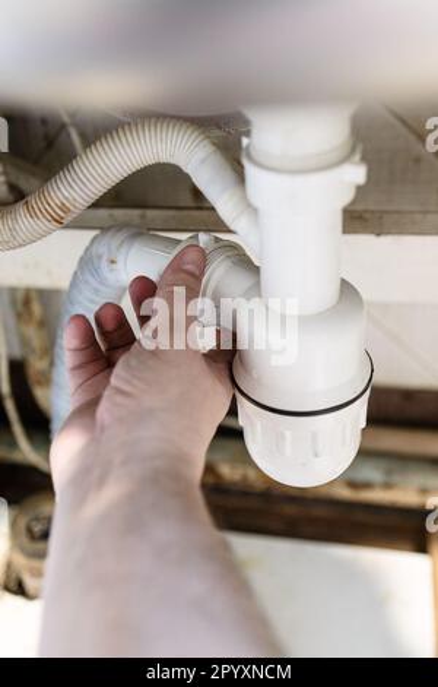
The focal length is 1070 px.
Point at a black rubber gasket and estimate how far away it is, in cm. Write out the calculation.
Location: (307, 412)
Edge pixels: (244, 398), (367, 391)
Size in the image = √((367 − 244)² + (398 − 391)²) = 123 px
Real size ≈ 7.2 cm
Depth = focal length × real size ÷ size in the image = 1070 × 7.2 ÷ 123 = 62.6 cm
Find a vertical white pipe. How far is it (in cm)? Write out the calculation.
Location: (301, 199)
Edge pixels: (301, 313), (302, 107)
Size in the image = √((302 − 301)² + (313 − 107)²) = 206 px
Real size ≈ 10.6 cm
Depth = focal length × real size ÷ size in the image = 1070 × 10.6 ÷ 206 = 55.1 cm
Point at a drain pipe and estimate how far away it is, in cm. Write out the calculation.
Location: (307, 279)
Edge pixels: (304, 107), (307, 484)
Size in the image = √((307 − 304)² + (484 − 107)²) = 377 px
Real size ≈ 21.3 cm
Depth = focal length × real size ÷ size in the image = 1070 × 21.3 ÷ 377 = 60.5 cm
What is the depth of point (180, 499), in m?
0.559
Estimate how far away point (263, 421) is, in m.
0.642
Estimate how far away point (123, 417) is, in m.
0.609
